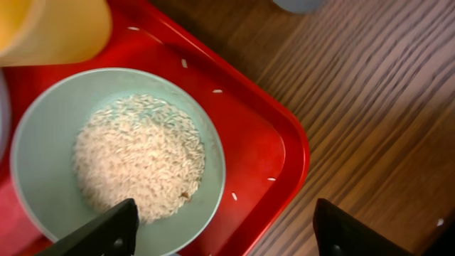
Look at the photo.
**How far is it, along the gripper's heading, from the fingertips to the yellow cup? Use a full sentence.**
Moving straight along its axis, the tool tip reaches the level of the yellow cup after 1.5 inches.

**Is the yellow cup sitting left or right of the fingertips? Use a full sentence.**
In this image, the yellow cup sits on the gripper's left.

